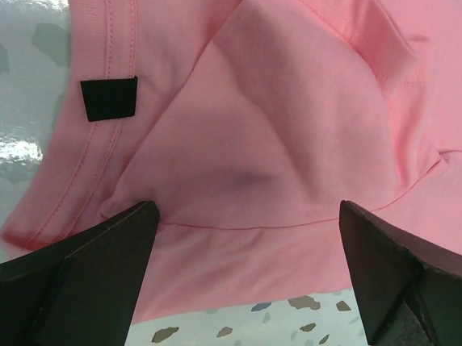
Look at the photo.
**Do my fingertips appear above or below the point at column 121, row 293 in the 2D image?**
Above.

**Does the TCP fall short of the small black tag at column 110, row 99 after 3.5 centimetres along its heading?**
No.

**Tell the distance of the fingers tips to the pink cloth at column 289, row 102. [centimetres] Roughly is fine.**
5 centimetres.

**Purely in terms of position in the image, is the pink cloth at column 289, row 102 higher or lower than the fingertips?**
Higher.

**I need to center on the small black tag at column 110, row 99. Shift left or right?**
Left.

